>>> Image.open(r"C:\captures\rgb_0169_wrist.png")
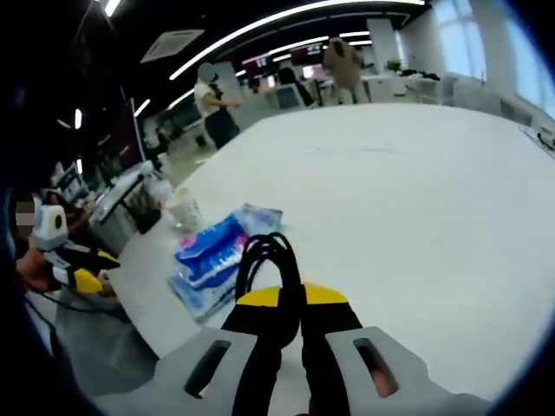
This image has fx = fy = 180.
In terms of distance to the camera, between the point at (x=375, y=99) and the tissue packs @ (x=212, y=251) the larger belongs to the point at (x=375, y=99).
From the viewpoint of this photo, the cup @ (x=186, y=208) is 32.9 cm away.
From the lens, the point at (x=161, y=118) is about 364.7 cm away.
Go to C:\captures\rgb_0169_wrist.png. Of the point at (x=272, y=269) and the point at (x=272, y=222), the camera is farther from the point at (x=272, y=222).
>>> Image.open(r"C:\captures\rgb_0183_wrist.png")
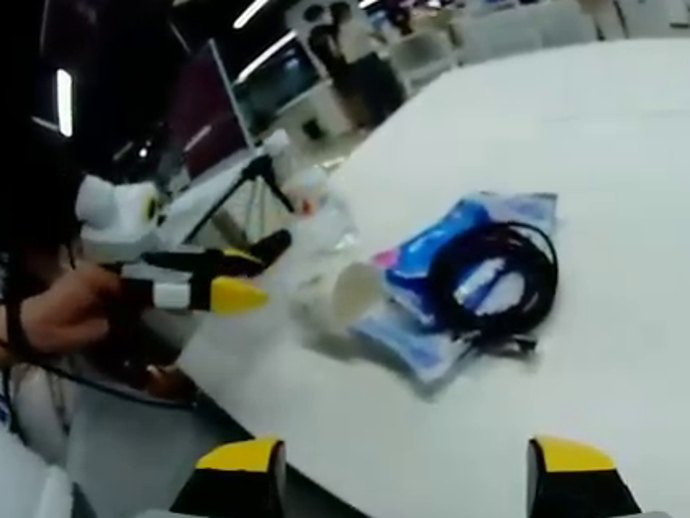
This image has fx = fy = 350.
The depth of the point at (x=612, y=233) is 23.6 cm.
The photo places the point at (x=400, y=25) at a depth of 253.8 cm.
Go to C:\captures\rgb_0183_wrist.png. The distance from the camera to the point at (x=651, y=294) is 17.7 cm.
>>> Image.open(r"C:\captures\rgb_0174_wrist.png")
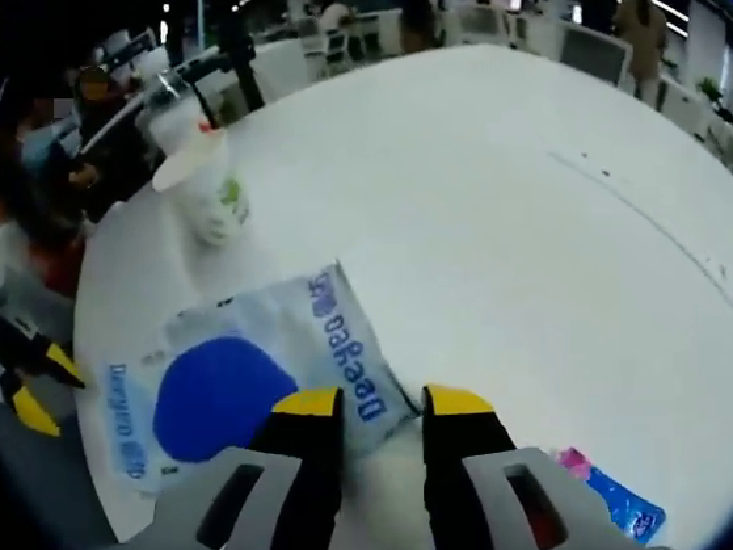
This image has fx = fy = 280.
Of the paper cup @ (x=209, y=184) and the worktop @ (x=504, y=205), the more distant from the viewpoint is the worktop.
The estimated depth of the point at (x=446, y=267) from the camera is 16.9 cm.
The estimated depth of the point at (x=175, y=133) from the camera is 17.2 cm.
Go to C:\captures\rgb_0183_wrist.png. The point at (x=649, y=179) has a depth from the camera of 24.7 cm.
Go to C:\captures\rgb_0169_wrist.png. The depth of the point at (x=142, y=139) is 43.9 cm.
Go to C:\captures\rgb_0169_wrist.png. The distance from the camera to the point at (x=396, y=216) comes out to 24.3 cm.
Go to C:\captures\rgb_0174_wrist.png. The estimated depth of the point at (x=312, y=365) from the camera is 13.8 cm.
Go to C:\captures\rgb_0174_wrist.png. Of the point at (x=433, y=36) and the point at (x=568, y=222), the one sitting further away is the point at (x=433, y=36).
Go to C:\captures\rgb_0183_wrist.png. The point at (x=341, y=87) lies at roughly 352.0 cm from the camera.
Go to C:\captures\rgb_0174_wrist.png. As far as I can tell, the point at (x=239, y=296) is 17.7 cm from the camera.
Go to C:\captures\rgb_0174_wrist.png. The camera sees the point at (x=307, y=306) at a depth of 16.2 cm.
